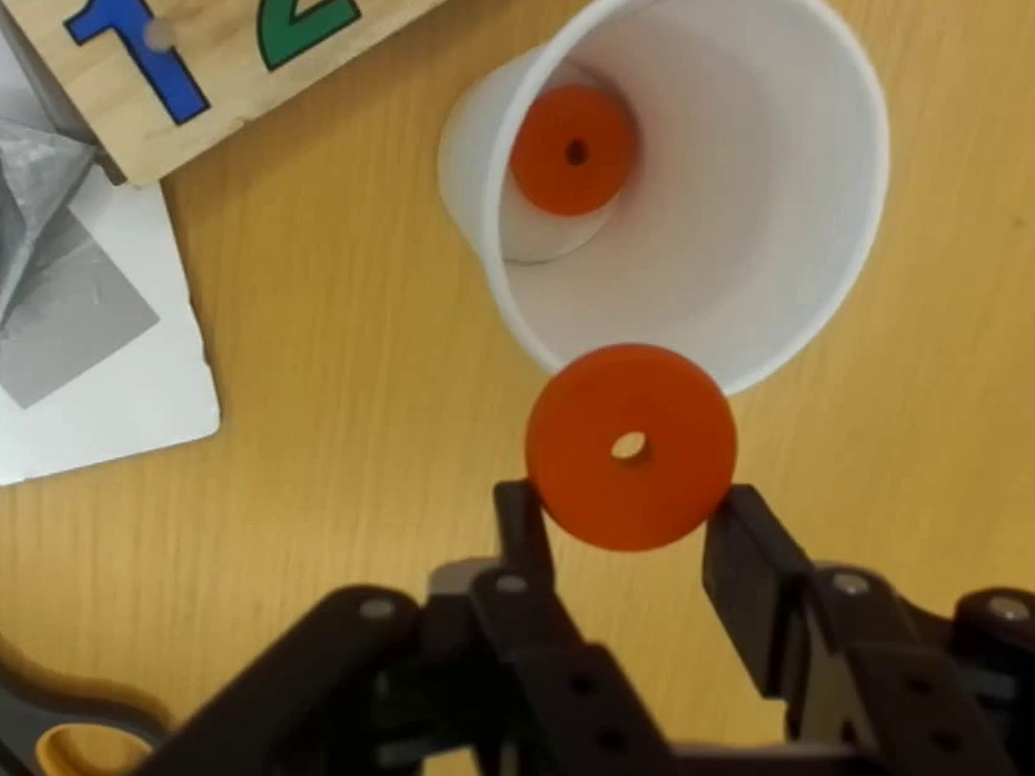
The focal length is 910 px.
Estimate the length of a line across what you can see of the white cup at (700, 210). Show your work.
Real size ~ 8.4 cm
Opposite edges: (567, 22), (800, 350)
Size in the image = sqrt((800 - 567)**2 + (350 - 22)**2) = 402 px
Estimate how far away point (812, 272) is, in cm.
19.9
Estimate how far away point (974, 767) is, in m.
0.084
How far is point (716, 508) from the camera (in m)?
0.163
